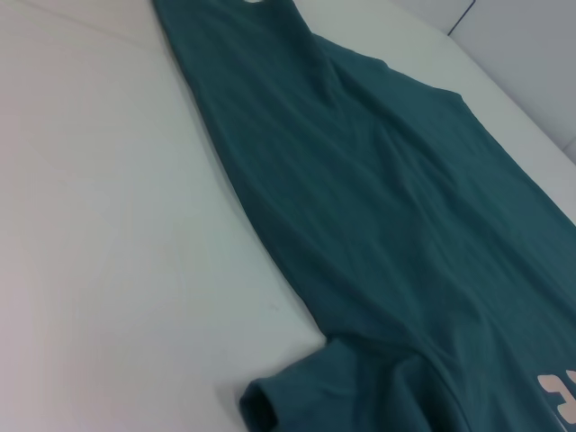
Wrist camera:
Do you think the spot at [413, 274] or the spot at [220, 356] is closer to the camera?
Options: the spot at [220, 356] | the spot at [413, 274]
the spot at [220, 356]
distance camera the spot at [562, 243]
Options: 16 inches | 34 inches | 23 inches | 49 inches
23 inches
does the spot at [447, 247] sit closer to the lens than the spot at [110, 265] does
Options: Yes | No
No
